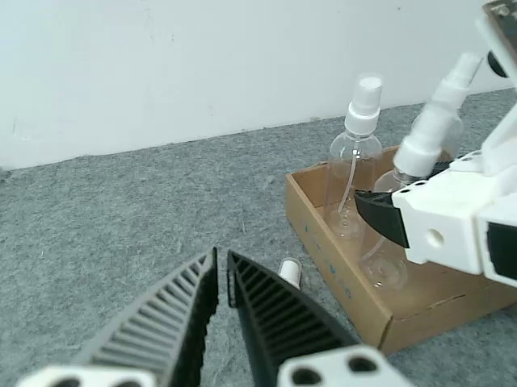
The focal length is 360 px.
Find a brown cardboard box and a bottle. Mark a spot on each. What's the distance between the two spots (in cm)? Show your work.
Brown cardboard box: at (440, 308), depth ≈ 22.3 cm
Bottle: at (356, 149), depth ≈ 27.0 cm
Gap across the image ≈ 11.0 cm
Depth gap = 27.0 - 22.3 = 4.7 cm
Straight-line distance = √(gap across the image² + depth gap²) = √(11.0² + 4.7²) = 12.0 cm
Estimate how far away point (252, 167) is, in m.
0.413
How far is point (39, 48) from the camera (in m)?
0.355
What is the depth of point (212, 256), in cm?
11.8
